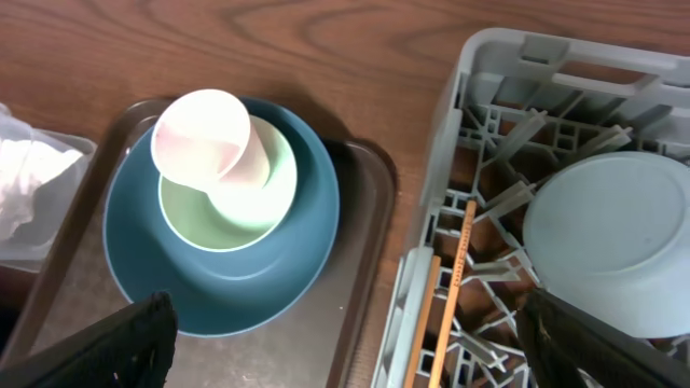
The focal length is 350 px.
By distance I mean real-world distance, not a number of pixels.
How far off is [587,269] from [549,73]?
0.489ft

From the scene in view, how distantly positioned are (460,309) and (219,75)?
0.334 meters

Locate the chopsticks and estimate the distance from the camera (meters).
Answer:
[457,275], 0.261 meters

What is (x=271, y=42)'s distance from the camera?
38.2cm

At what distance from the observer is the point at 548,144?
30.7 centimetres

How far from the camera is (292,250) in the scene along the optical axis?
31.4 centimetres

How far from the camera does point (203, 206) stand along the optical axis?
323mm

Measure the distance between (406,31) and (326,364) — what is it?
13.14 inches

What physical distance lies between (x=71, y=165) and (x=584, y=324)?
42.8 cm

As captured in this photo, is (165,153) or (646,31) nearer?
(165,153)

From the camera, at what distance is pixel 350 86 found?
358mm

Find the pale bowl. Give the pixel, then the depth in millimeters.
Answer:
(624,243), 193 millimeters

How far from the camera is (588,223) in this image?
0.213 m

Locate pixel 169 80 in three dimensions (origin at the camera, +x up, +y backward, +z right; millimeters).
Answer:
(124, -383, -189)

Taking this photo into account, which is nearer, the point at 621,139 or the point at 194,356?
the point at 621,139

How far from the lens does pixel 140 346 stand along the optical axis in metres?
0.079

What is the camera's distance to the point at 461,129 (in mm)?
313

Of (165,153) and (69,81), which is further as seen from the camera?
(69,81)

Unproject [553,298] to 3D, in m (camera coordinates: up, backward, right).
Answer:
(-0.026, -0.087, 0.053)
